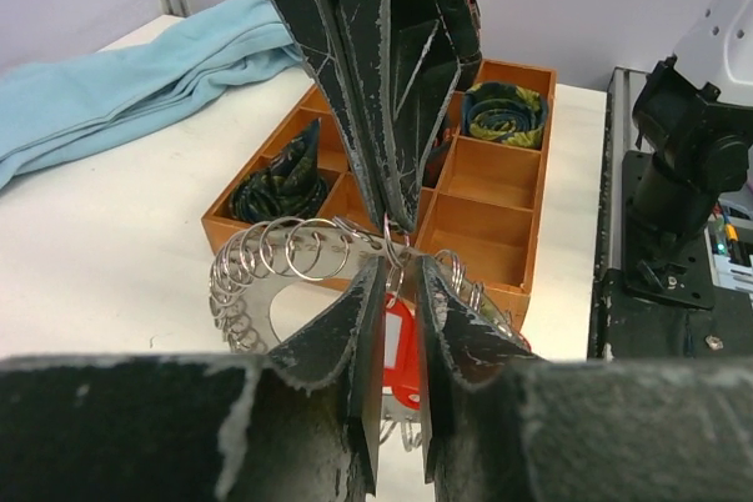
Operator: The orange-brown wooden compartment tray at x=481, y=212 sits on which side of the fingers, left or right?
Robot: right
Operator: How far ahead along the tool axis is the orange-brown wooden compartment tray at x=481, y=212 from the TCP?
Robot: 0.176m
